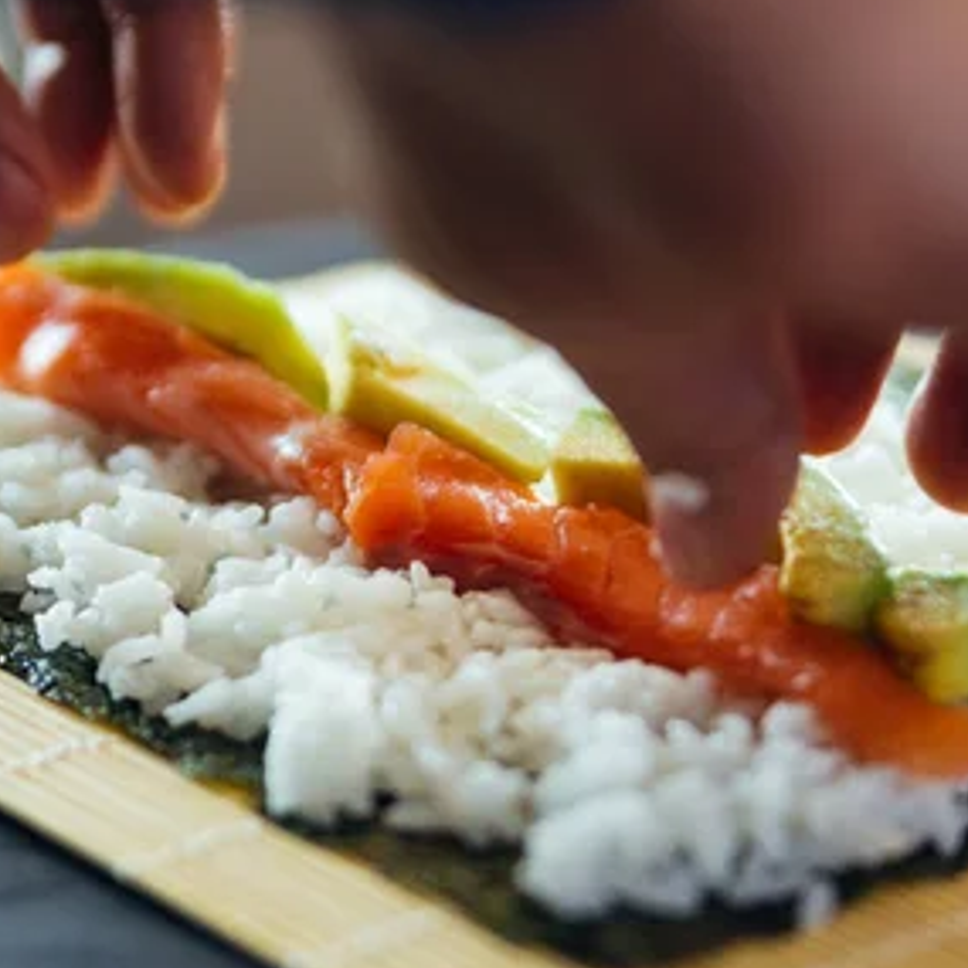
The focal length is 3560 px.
Query: Estimate how far the salmon slice near (433, 504) lies from the avocado slice near (222, 314) in the physical scene. In centimeters, please.
Result: 8.5cm.
Query: Could you tell me the width of the avocado slice near (222, 314)? In centimeters, please.
Result: 1.1cm.
Query: I want to know how far the salmon slice near (433, 504) is from the camera. In centimeters, please.
Result: 51.2cm.
